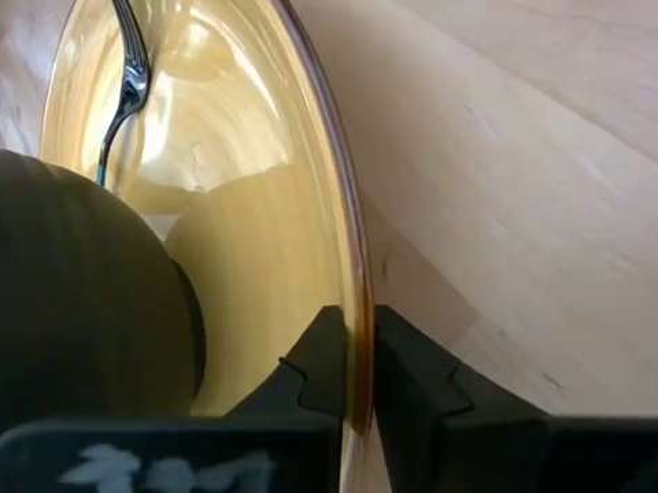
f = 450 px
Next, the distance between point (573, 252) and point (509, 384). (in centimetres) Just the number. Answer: 3.4
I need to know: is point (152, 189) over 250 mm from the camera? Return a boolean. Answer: false
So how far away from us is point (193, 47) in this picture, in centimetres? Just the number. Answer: 15.7
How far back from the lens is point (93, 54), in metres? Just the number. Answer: 0.208
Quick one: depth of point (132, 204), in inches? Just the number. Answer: 7.9
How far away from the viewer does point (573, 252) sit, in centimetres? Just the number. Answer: 9.6
